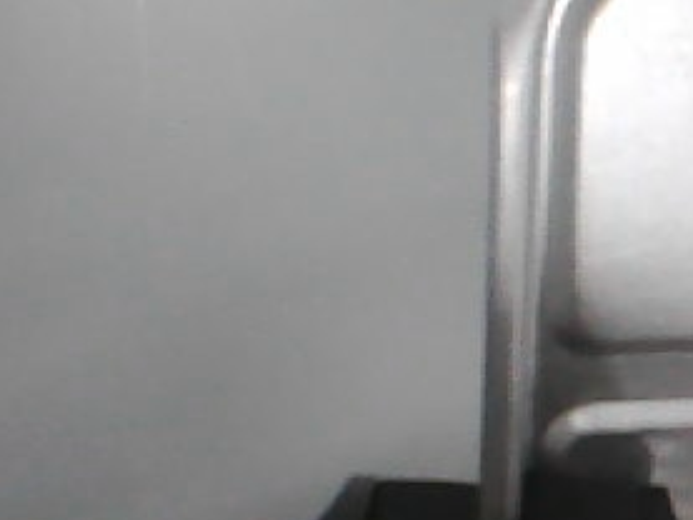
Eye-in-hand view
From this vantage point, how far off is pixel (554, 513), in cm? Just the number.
10.4

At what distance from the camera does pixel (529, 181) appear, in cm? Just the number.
11.5

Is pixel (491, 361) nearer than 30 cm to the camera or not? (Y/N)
Y.

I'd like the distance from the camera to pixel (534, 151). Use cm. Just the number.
11.5

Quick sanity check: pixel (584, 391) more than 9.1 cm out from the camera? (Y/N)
Y.

